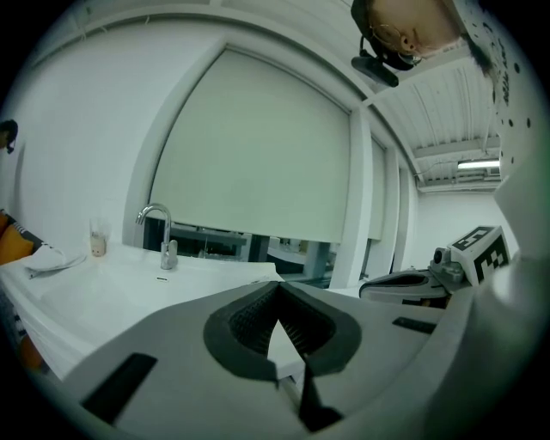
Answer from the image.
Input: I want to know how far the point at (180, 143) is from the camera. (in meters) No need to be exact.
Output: 0.59 m
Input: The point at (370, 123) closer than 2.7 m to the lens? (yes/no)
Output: yes
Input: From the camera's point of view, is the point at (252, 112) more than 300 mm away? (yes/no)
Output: yes
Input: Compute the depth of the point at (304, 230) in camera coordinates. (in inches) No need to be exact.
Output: 38 in
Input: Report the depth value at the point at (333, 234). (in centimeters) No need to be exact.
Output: 111 cm
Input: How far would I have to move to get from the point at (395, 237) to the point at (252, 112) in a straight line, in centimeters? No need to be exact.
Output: 228 cm
